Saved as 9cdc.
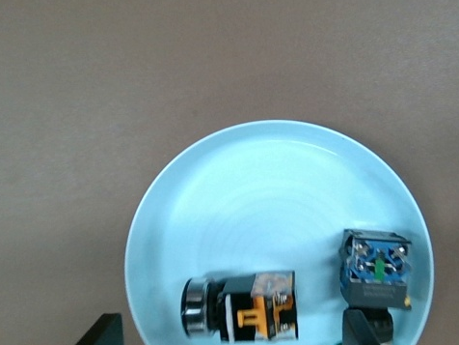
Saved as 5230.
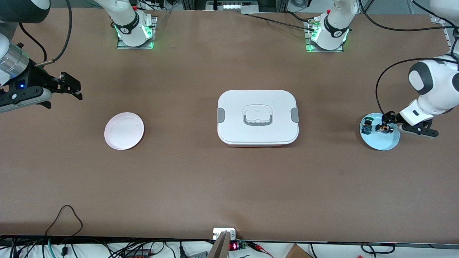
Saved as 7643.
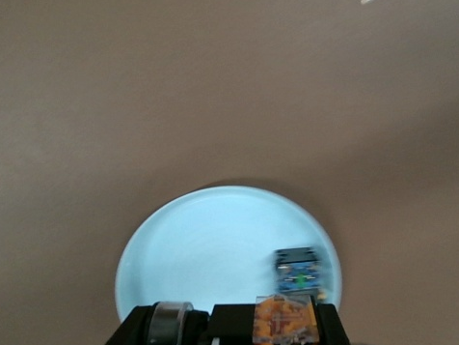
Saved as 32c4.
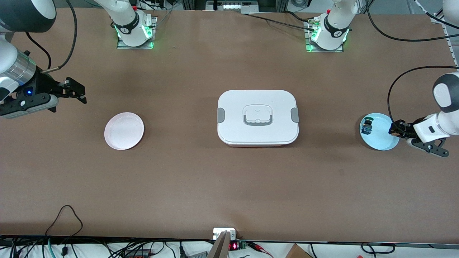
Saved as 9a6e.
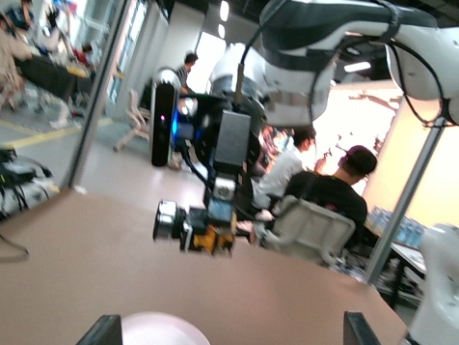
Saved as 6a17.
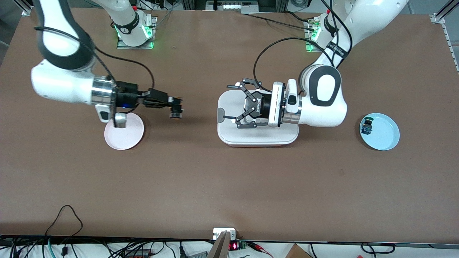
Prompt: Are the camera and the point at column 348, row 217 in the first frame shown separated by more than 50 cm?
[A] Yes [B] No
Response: B

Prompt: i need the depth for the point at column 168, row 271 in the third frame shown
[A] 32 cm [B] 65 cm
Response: A

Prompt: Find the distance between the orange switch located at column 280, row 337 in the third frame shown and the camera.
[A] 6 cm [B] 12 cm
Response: B

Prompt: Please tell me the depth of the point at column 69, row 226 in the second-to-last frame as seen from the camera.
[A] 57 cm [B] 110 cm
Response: B

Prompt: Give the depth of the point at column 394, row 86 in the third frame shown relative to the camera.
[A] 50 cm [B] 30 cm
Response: B

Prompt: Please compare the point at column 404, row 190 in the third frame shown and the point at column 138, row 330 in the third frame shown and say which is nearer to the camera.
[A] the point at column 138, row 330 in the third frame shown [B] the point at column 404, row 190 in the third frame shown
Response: A

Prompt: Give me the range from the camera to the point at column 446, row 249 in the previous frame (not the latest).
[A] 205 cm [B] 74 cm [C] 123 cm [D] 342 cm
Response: B

